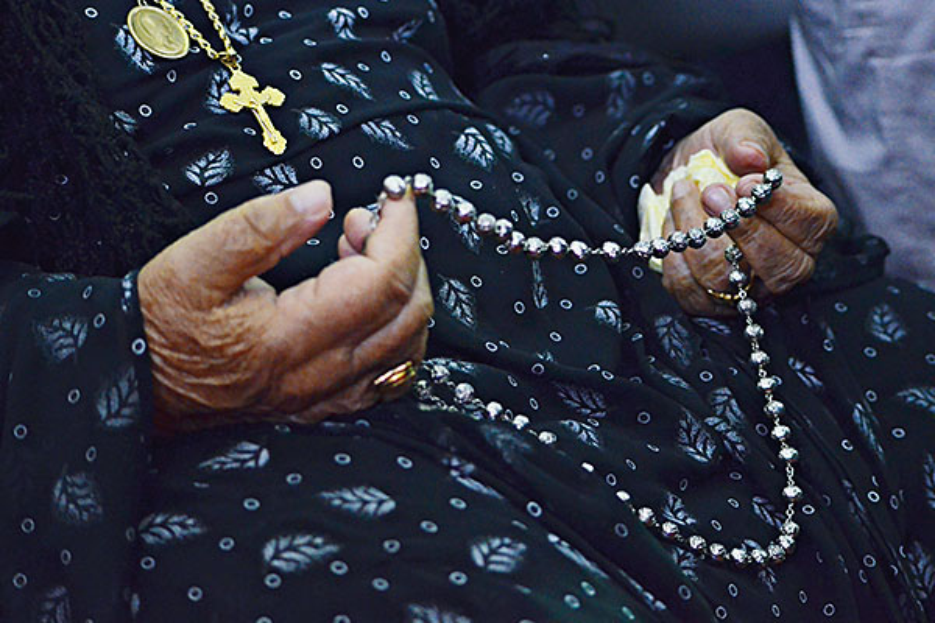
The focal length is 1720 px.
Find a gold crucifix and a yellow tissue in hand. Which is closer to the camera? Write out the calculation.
Gold crucifix: pixel (256, 105), depth ≈ 66.6 cm
Yellow tissue in hand: pixel (659, 203), depth ≈ 75.3 cm
Comparison: 66.6 < 75.3
Answer: gold crucifix
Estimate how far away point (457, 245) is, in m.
0.677
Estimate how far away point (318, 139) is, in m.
0.667
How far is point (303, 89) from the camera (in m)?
0.679
